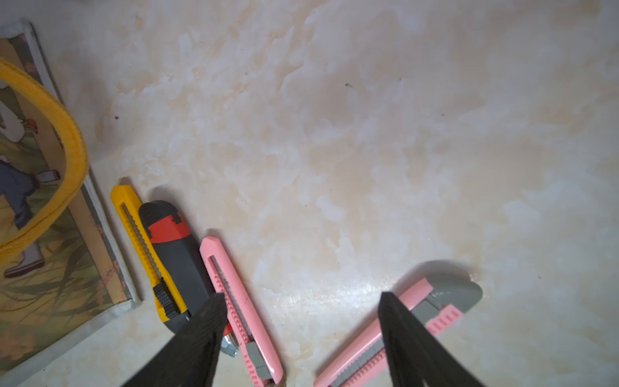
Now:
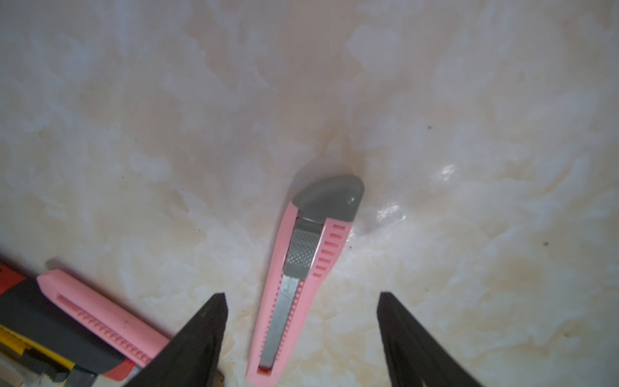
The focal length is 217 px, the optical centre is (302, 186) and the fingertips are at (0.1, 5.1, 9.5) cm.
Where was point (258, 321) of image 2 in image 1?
[348, 348]
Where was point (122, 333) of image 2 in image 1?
[242, 306]
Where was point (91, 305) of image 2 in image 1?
[228, 274]
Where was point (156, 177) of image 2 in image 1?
[329, 217]
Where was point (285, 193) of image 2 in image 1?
[414, 269]
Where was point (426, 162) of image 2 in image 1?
[527, 290]
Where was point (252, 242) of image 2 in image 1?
[372, 289]
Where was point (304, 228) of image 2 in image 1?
[431, 302]
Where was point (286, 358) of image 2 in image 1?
out of view
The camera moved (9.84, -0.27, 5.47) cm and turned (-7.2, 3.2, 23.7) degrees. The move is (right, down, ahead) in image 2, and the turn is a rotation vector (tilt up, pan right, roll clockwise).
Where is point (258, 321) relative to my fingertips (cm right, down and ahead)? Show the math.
Match in image 1: (348, 348)
Lens distortion: small
With the camera's turn undone = (348, 348) rotated by (7.2, -3.2, -23.7) degrees = (383, 281)
Parallax in x = 383 − 258 = 125 px
Pixels from centre = 383 − 302 = 81 px
Depth = (focal length × move right − pixels from centre × move ahead) / parallax = (217 × 9.84 − 81 × 5.47) / 125 = (2135.28 − 443.07) / 125 = 1692.21 / 125 = 13.5 cm
Right of the camera ≈ -2.8 cm
Down from the camera ≈ 7.8 cm
From the fingertips = (right, down, depth) − fingertips = (-2.8, 7.8, 13.5) − (0.1, 5.1, 9.5) = (-2.9, 2.7, 4.0) cm
Is that point where the fingertips would close? no
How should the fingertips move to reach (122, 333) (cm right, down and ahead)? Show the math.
Match in image 1: (242, 306)
Lens distortion: small
With the camera's turn undone = (242, 306) rotated by (7.2, -3.2, -23.7) degrees = (279, 289)
Parallax in x = 279 − 122 = 157 px
Pixels from centre = 279 − 302 = -23 px
Depth = (focal length × move right − pixels from centre × move ahead) / parallax = (217 × 9.84 − (-23) × 5.47) / 157 = (2135.28 − (-125.81)) / 157 = 2261.09 / 157 = 14.4 cm
Right of the camera ≈ -11.9 cm
Down from the camera ≈ 9.1 cm
From the fingertips = (right, down, depth) − fingertips = (-11.9, 9.1, 14.4) − (0.1, 5.1, 9.5) = (-12.0, 4.0, 4.9) cm
Is that point where the fingertips would close? no
